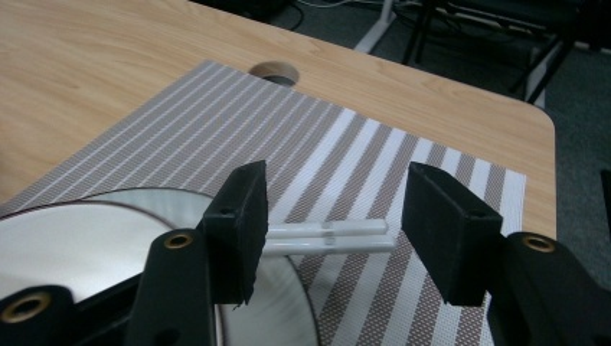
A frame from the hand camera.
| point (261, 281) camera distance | 15 cm |
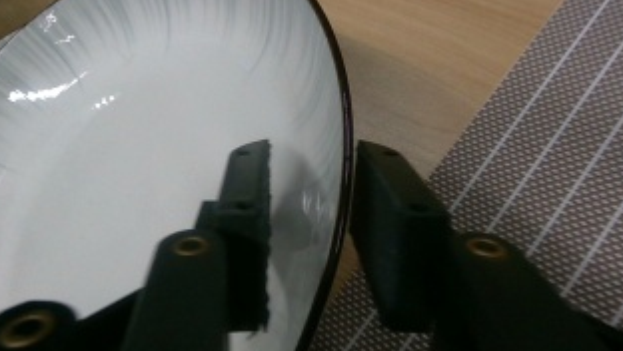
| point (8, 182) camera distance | 18 cm |
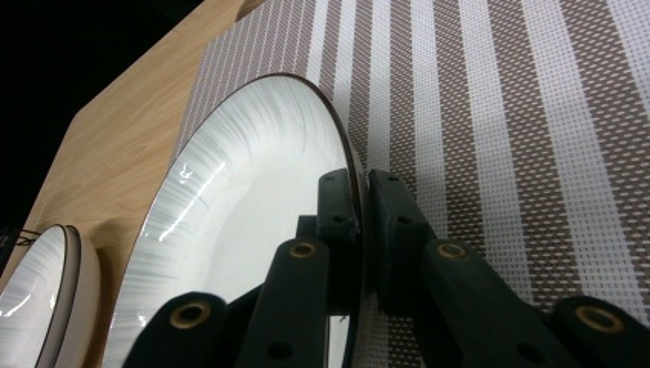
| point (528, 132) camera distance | 11 cm |
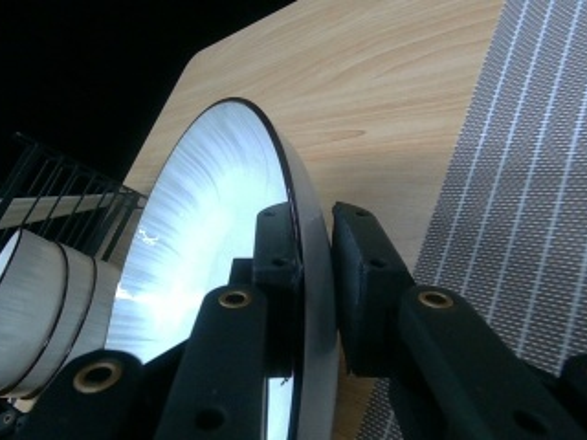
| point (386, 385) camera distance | 17 cm |
